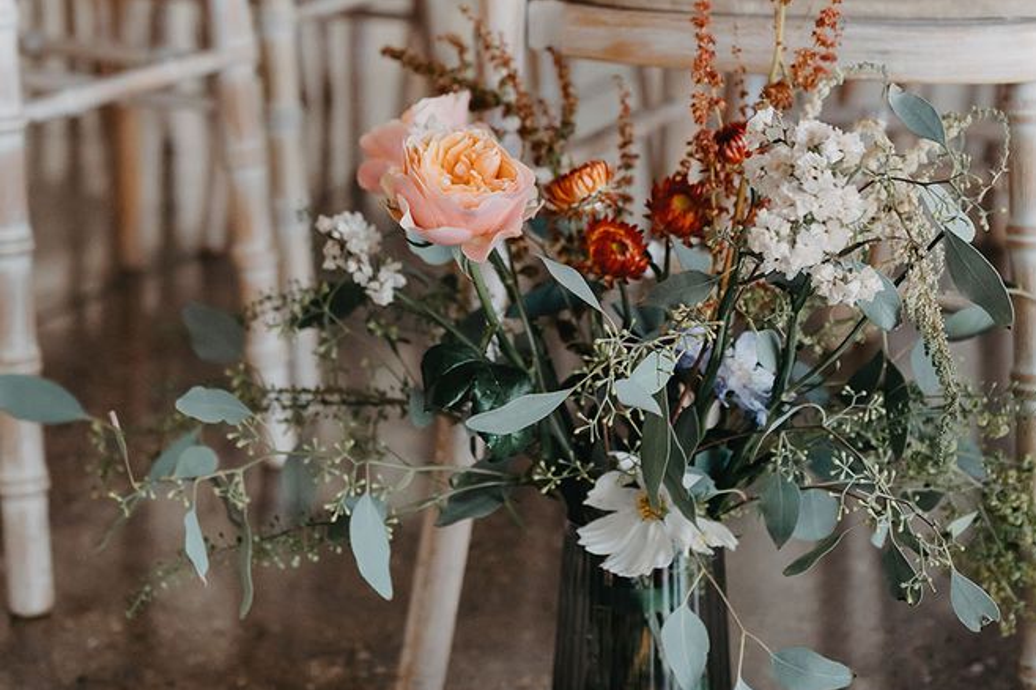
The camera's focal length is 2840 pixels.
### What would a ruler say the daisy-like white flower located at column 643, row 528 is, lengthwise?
Around 0.08 metres long.

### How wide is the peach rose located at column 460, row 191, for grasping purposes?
Around 0.08 metres, I'd say.

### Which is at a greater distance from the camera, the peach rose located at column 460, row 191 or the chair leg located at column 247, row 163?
The chair leg is farther.

